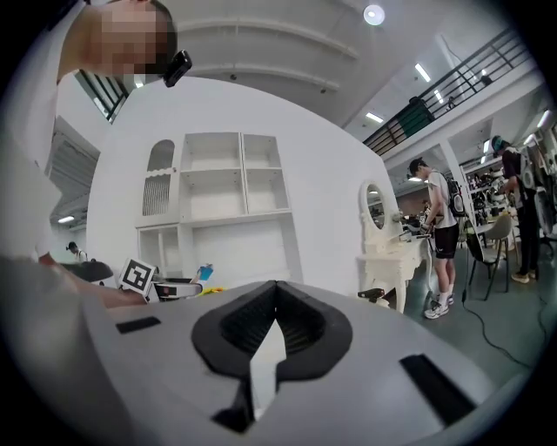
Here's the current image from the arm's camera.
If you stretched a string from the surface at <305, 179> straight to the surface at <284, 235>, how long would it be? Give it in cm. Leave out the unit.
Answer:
56.9
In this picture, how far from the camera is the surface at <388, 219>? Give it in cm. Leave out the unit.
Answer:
141.4
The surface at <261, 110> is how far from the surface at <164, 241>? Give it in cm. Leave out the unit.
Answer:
160.7
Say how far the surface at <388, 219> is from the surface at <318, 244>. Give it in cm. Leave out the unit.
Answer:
113.1
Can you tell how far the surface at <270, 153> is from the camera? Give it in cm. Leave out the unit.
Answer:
108.8
